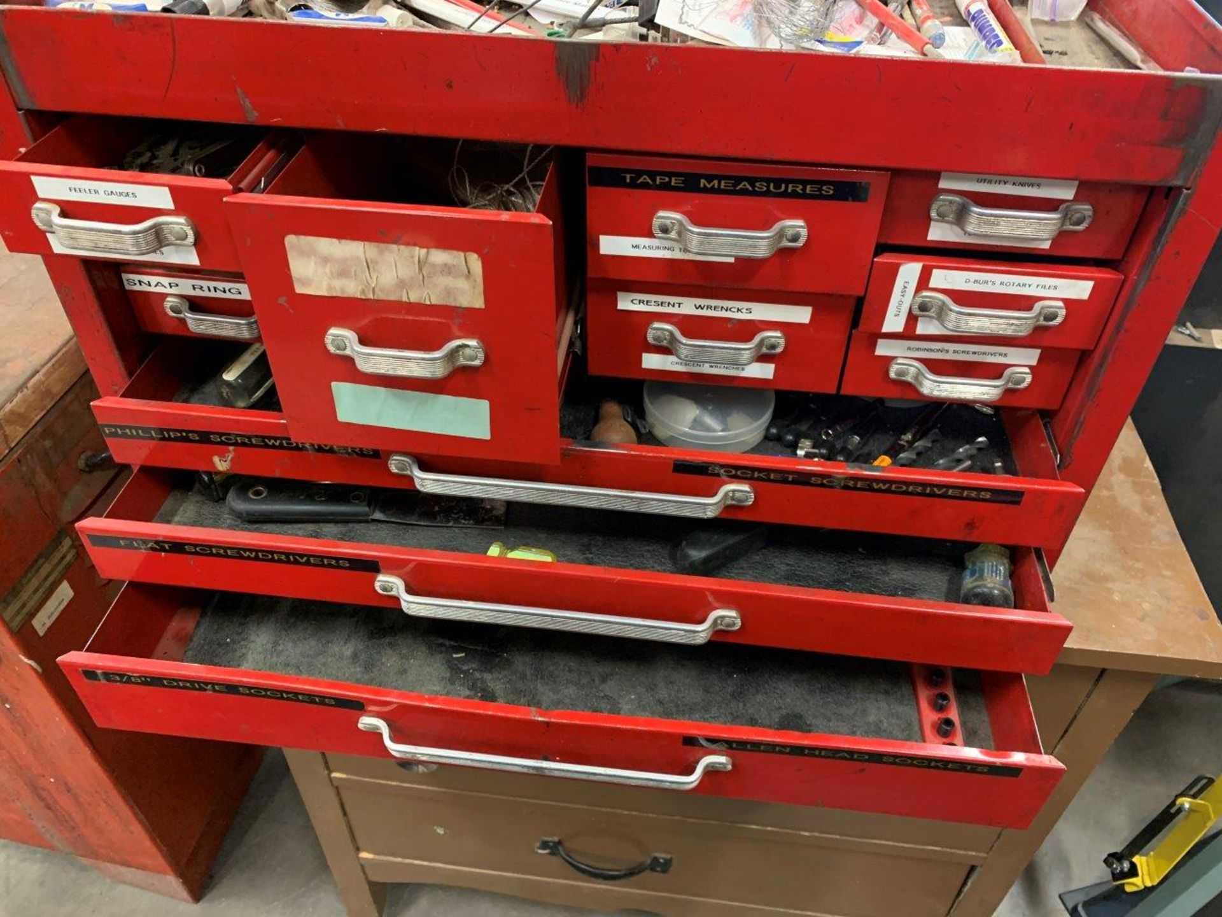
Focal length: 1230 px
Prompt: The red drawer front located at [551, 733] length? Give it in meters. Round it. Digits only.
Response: 0.58

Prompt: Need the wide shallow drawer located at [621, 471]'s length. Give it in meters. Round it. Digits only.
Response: 0.58

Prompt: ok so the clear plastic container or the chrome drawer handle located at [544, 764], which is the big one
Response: chrome drawer handle

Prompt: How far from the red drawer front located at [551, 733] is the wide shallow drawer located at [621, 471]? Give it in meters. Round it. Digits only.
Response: 0.16

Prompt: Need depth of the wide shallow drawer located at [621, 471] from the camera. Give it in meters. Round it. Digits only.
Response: 0.72

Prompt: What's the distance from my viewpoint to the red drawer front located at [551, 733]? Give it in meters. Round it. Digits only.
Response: 0.71

